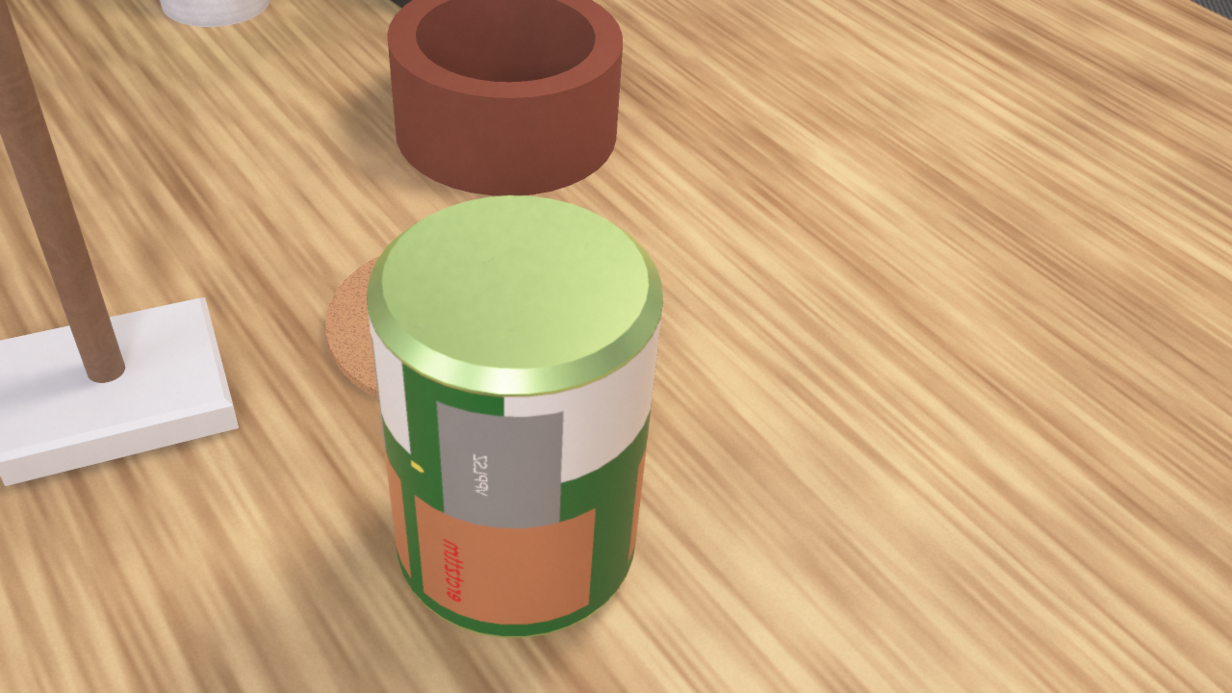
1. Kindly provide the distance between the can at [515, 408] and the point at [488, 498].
roughly 3.4 cm
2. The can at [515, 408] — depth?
roughly 27.3 cm
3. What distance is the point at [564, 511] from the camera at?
roughly 30.4 cm
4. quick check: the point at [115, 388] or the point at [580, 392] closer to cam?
the point at [580, 392]
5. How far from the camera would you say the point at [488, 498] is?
roughly 29.6 cm
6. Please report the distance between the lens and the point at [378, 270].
roughly 29.3 cm
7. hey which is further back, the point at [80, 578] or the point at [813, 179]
the point at [813, 179]
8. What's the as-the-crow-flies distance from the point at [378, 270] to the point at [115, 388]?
roughly 14.4 cm
